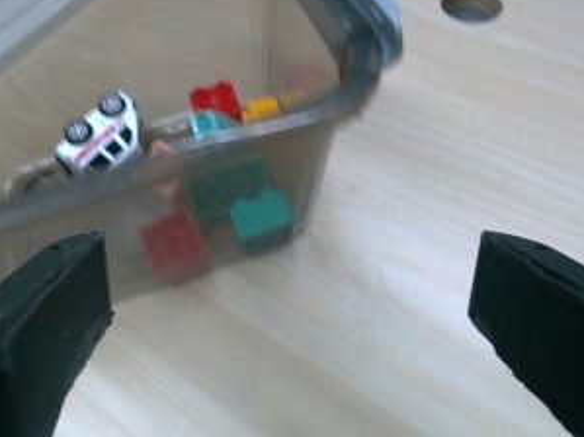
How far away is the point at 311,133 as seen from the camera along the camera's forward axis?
0.147m

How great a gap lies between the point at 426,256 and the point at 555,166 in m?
0.112

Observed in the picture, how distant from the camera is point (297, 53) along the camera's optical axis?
0.219 metres

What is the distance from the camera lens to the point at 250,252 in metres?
0.253

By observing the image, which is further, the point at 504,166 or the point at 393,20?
the point at 504,166

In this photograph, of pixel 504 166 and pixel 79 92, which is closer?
pixel 504 166

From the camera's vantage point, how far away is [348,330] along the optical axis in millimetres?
237

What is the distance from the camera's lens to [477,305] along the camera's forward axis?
9.7 cm

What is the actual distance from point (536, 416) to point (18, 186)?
13.40 inches

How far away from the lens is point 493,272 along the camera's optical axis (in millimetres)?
91

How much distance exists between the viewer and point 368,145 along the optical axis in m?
0.301

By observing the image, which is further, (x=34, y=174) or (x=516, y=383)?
(x=34, y=174)

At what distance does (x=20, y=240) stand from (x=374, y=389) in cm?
17.9

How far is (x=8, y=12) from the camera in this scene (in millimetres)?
373

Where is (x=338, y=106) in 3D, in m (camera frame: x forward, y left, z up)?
(0.146, -0.016, 0.038)

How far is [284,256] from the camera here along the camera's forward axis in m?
0.259

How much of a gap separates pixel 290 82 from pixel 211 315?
0.142 metres

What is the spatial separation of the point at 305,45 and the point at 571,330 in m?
0.173

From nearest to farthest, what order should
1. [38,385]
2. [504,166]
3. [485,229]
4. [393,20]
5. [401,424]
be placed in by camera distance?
[38,385] → [393,20] → [401,424] → [485,229] → [504,166]

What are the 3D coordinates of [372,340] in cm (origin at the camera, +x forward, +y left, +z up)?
(23.4, -4.3, -6.6)

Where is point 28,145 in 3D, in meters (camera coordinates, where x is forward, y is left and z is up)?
(0.301, 0.198, 0.055)

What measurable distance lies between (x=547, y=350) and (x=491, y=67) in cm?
31.2

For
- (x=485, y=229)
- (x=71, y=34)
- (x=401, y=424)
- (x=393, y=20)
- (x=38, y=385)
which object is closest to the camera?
(x=38, y=385)
